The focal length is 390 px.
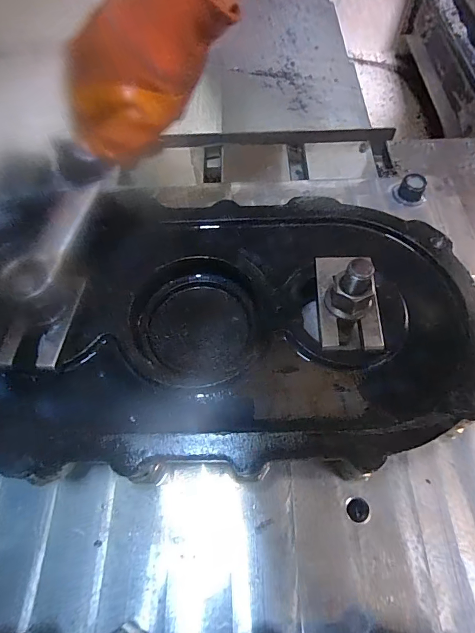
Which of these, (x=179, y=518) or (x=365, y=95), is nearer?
(x=179, y=518)

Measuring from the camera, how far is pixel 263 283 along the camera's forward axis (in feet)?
0.992

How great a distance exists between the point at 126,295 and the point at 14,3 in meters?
1.486

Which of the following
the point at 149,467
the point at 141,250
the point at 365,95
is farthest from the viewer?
the point at 365,95

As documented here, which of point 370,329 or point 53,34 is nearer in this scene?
point 370,329

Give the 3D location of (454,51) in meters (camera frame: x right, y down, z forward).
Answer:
(0.471, -0.575, 0.838)

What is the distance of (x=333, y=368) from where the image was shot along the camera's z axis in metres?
0.258

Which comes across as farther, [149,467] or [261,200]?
[261,200]

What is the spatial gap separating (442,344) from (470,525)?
0.377 feet

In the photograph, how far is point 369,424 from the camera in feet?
0.769

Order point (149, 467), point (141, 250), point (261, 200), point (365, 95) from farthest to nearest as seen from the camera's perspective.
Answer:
point (365, 95)
point (261, 200)
point (141, 250)
point (149, 467)

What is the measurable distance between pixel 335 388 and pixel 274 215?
152 millimetres

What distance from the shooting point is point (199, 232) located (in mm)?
315

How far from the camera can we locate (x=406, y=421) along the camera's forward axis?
23.4 cm

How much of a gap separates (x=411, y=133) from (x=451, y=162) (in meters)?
0.838

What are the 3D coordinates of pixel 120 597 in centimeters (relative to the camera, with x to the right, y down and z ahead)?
(-7.0, 16.9, 23.1)

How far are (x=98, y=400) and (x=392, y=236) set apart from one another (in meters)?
0.250

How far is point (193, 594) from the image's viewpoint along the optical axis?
0.231 metres

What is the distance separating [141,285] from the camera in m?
0.290

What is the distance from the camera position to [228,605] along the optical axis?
0.749ft

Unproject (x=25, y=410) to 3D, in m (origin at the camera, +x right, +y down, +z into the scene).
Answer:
(-0.136, 0.060, 0.247)

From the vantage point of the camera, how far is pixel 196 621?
0.736 feet

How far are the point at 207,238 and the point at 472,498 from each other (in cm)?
26.1
